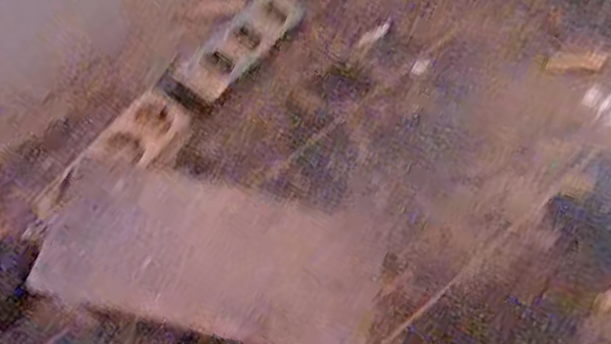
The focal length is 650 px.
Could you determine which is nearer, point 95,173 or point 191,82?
point 95,173

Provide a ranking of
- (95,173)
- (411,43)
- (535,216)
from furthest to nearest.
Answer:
(411,43)
(535,216)
(95,173)

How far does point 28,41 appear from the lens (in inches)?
23.63

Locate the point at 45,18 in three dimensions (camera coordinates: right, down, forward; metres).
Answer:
(-0.245, -0.144, 0.602)

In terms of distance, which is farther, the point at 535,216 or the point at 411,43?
the point at 411,43

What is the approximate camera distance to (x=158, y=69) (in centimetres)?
71.4

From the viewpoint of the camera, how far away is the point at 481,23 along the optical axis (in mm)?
752

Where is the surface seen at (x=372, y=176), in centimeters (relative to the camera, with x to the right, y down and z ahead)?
(6.7, 0.5, 66.1)

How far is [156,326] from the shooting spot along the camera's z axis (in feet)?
1.804

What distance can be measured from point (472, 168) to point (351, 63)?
16.8 centimetres

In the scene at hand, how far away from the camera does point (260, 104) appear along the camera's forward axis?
68.0 centimetres

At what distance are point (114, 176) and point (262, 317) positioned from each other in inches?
7.44

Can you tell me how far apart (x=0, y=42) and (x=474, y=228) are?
0.478m

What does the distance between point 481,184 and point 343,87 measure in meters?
0.172

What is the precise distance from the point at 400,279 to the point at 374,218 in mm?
64

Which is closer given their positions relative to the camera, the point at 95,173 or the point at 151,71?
the point at 95,173

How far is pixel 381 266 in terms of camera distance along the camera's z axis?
61.8 centimetres

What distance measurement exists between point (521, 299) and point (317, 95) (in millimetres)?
286

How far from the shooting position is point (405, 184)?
0.658 m

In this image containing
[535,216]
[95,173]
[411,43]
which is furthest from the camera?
[411,43]

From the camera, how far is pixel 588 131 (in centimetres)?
69.3

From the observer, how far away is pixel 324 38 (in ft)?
2.331

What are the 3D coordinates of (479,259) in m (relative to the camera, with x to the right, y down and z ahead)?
(0.165, 0.084, 0.629)
